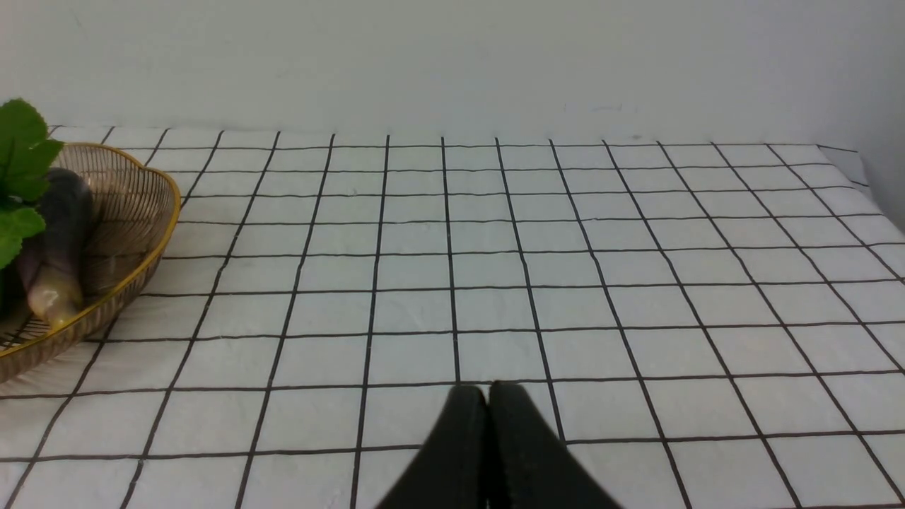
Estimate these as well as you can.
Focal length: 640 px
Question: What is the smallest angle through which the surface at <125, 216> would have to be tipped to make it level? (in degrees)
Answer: 32°

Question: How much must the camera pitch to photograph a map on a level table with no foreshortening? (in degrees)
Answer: 54°

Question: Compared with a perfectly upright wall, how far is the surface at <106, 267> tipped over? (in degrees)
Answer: 83°

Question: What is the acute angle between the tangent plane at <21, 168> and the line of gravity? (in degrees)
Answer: 4°

